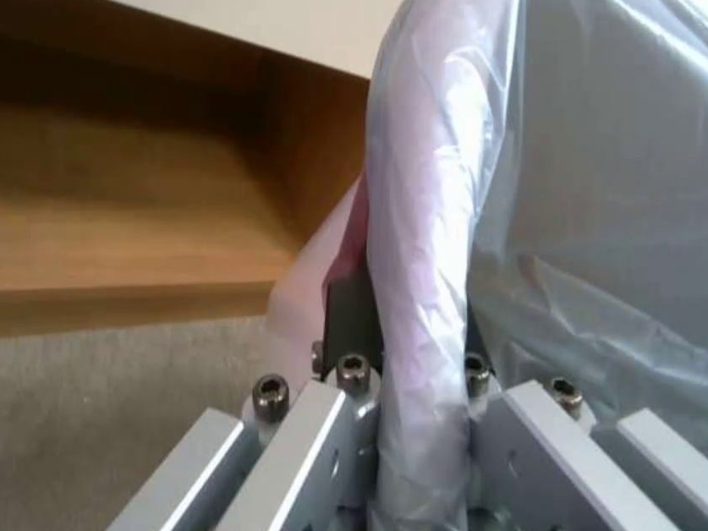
Relative to the camera, point (19,423) sits at a depth of 35.9 centimeters.
The depth of point (418,482) is 9.3 centimeters.
Looking through the camera, point (8,15) is about 47.6 centimeters away.
